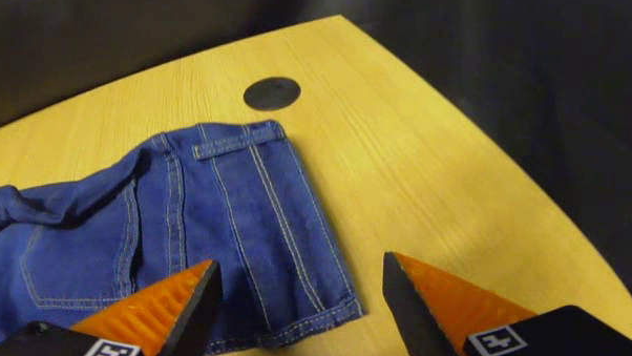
how far is the point at (269, 3) from the point at (277, 295) in real life
(in meters) Round it.
0.40 m
How far into the scene is the point at (269, 3), counting from the camera in meters? Round it.
0.38 m
what is distance of the point at (277, 295) to the camera
(in meters) Round it.
0.17 m
Verify: the point at (521, 326) has smaller depth from the camera than the point at (373, 61). Yes or no?
yes
What's the distance from my viewpoint to the point at (276, 112) in meters? Round it.
0.28 m
Work out whether the point at (499, 68) or the point at (112, 226) is the more distant one.
the point at (499, 68)
